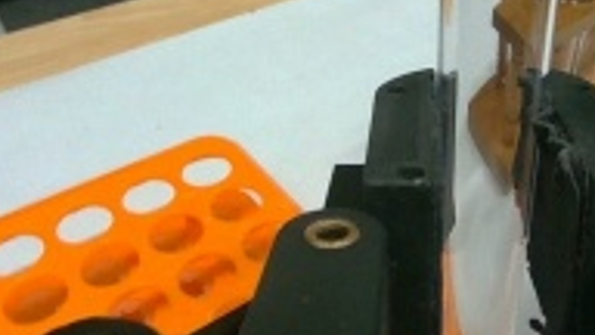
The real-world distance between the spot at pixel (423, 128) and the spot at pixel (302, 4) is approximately 38.4 centimeters.
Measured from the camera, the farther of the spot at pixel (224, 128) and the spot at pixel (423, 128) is the spot at pixel (224, 128).
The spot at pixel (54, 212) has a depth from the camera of 25.1 centimeters.
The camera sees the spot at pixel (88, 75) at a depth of 40.1 centimeters.
